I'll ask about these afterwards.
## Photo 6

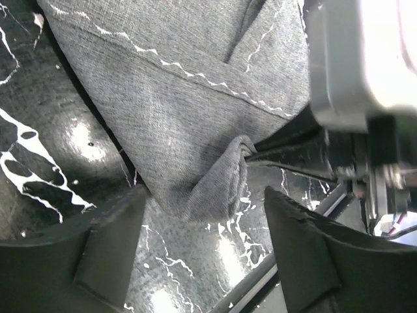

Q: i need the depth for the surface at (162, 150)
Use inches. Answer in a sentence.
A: I'd say 7.0 inches.
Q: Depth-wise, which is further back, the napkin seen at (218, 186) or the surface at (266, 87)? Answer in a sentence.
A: The surface at (266, 87) is further.
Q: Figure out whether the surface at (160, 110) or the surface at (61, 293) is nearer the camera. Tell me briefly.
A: The surface at (61, 293).
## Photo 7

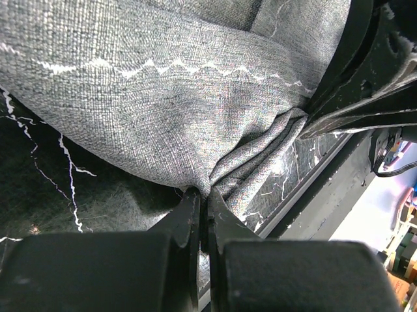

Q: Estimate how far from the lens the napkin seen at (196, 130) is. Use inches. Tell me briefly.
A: 5.1 inches, roughly.
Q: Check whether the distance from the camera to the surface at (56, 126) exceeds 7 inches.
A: No
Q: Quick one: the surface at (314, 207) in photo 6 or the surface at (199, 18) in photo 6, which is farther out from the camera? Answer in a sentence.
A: It's the surface at (314, 207) in photo 6.
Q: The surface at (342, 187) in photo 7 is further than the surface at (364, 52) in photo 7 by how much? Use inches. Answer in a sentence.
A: My estimate is 9.1 inches.
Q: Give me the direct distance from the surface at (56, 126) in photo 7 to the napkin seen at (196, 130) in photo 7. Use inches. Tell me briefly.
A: Looks like 2.4 inches.
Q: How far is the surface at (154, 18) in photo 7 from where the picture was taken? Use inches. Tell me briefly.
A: 4.1 inches.
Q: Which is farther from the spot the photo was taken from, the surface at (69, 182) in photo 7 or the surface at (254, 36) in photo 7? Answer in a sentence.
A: The surface at (254, 36) in photo 7, it's more distant.
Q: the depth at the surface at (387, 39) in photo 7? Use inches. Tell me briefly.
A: Looks like 3.8 inches.
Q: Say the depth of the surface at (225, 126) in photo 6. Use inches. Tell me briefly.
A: 8.6 inches, roughly.
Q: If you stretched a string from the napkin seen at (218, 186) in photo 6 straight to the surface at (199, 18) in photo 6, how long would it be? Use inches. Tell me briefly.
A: roughly 5.4 inches
